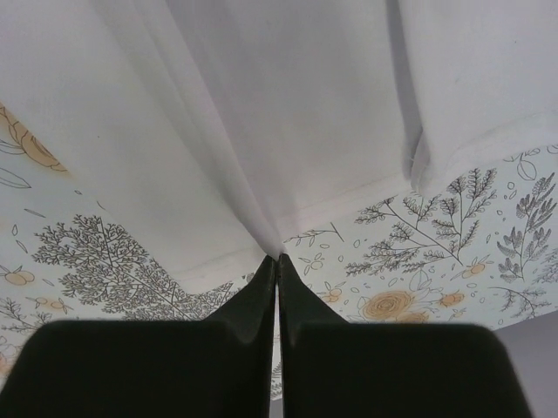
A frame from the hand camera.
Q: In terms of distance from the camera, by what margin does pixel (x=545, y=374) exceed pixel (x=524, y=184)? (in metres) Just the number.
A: 0.118
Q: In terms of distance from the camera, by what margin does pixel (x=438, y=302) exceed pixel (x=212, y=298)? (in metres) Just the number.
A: 0.045
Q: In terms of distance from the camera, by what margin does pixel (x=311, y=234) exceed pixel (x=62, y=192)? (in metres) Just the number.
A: 0.043
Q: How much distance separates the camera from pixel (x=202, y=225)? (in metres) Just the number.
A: 0.181
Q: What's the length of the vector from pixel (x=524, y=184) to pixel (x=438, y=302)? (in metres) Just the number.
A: 0.118
